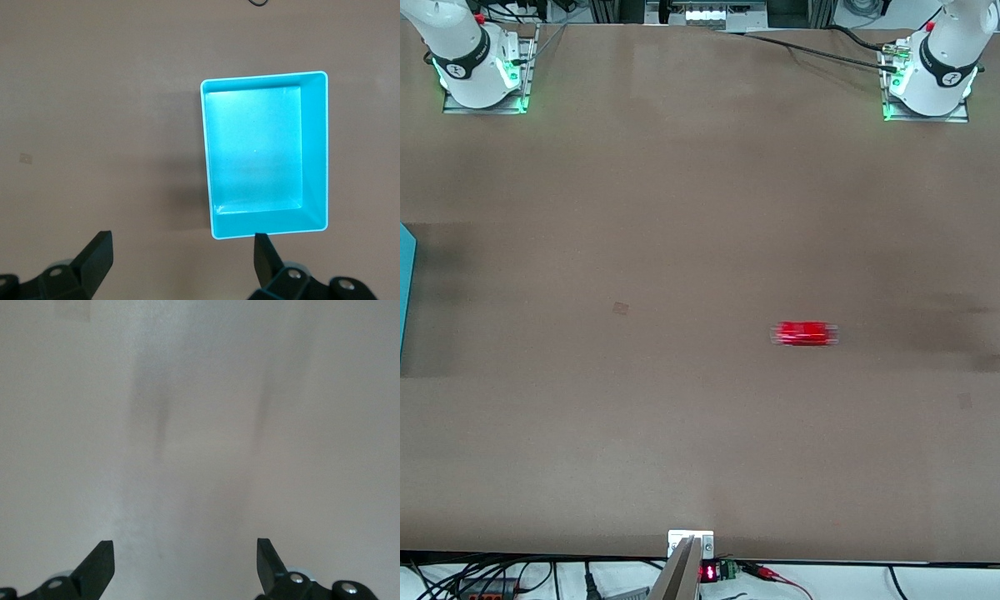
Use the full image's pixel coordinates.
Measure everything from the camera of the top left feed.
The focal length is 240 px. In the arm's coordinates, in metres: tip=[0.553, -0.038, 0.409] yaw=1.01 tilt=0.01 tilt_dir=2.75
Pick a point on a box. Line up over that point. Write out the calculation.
Box: at (316, 144)
Where the gripper would land: (195, 156)
Offset right in the image ≈ 0.253 m
Offset up in the image ≈ 0.033 m
Image right, in the arm's axes = (cos(yaw), sin(yaw)) = (cos(1.01), sin(1.01)) = (0.532, 0.847)
Image up, in the arm's axes = (-sin(yaw), cos(yaw)) = (-0.847, 0.532)
Move = offset right × image right + offset up × image up = 0.253 × (0.532, 0.847) + 0.033 × (-0.847, 0.532) = (0.107, 0.232) m
Goal = tip + move = (0.553, -0.038) + (0.107, 0.232) = (0.660, 0.194) m
Length of the move = √(0.107² + 0.232²) = 0.255 m
Lined up before moving (within 0.02 m)? 0.255 ≥ 0.02, so no
